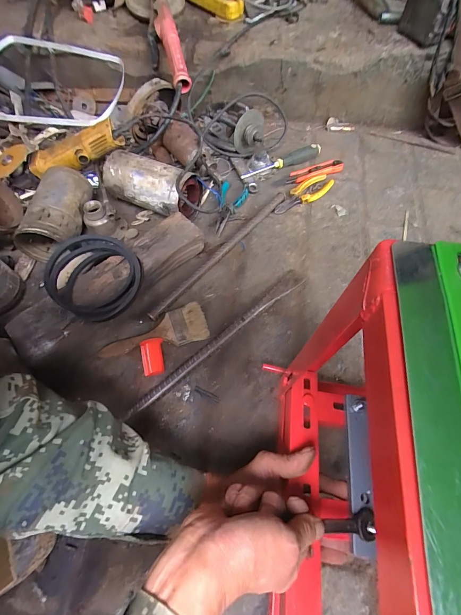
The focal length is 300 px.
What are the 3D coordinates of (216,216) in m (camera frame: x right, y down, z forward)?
(-0.031, -0.198, 0.661)

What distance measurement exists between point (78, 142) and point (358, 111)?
704 millimetres

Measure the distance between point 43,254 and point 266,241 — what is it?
46.2cm

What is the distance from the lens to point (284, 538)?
9.53 inches

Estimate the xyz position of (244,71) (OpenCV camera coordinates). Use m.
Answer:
(0.034, -0.579, 0.747)

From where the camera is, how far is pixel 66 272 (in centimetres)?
56.7

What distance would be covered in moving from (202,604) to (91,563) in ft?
0.963

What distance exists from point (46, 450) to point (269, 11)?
102.5 cm

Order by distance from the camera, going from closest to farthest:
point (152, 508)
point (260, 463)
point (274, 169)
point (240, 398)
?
point (152, 508) → point (260, 463) → point (240, 398) → point (274, 169)

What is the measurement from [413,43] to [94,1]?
84.1cm

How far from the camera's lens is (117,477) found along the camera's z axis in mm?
298

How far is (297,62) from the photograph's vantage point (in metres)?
0.713

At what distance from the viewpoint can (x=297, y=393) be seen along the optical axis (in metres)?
0.399

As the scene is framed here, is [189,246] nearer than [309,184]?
Yes

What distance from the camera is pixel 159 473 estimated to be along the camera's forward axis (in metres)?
0.324

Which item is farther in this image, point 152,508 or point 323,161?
point 323,161

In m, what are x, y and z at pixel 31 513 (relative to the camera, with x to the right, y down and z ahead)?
(-0.178, 0.185, 0.273)

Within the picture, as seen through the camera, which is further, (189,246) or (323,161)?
(323,161)

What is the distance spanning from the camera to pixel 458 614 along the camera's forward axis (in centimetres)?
10.2

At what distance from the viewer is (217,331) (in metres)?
0.547

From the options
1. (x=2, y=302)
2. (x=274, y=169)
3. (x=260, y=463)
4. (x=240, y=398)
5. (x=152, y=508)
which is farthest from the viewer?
(x=274, y=169)

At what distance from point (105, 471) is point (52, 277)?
32.8 centimetres

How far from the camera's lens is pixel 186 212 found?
0.646 metres
